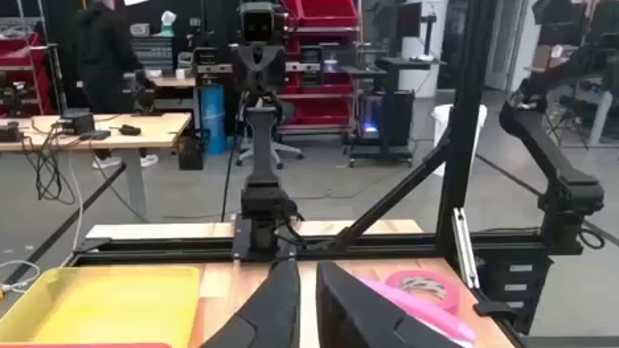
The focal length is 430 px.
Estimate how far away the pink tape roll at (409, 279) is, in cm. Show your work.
Real size ≈ 11.8 cm
Opposite edges: (397, 271), (459, 299)
Apparent size = √((459 − 397)² + (299 − 271)²) = 68 px
Distance = focal length × real size ÷ apparent size = 430 × 11.8 ÷ 68 = 74.6 cm
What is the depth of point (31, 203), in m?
3.343
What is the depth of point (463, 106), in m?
0.735
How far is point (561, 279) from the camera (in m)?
2.261
